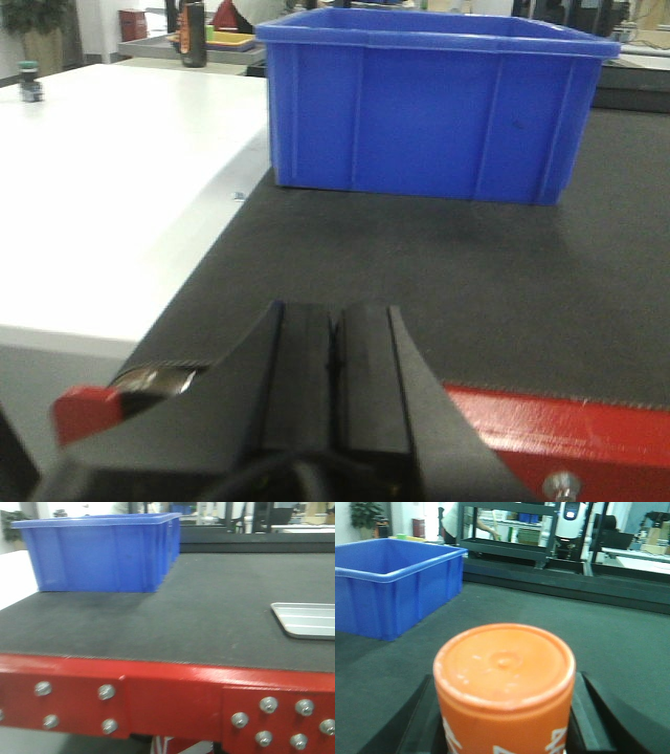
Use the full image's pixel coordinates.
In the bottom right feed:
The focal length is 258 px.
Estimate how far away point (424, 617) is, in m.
0.792
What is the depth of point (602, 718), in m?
0.083
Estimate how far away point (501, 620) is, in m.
0.826
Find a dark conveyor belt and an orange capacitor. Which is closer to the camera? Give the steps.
Dark conveyor belt: at (607, 638), depth: about 77.6 cm
Orange capacitor: at (505, 685), depth: about 7.1 cm
Depths: 7.1 < 77.6
Closer to the camera: orange capacitor
